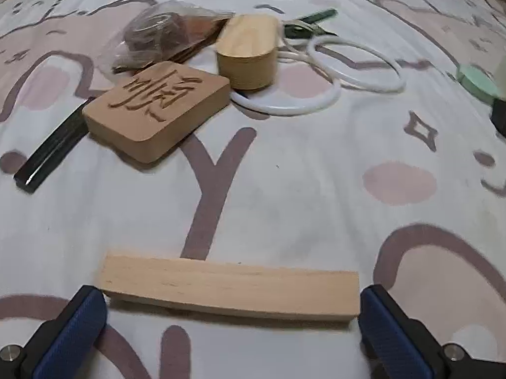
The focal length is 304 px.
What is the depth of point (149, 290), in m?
0.104
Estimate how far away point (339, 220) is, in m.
0.130
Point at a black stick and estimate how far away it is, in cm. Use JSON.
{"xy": [50, 153], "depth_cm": 15.5}
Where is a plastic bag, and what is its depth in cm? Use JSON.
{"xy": [166, 32], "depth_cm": 18.5}
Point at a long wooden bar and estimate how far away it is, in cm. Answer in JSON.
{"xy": [230, 288], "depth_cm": 10.3}
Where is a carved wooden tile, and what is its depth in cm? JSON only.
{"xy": [157, 109], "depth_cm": 15.5}
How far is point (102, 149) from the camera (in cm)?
16.1
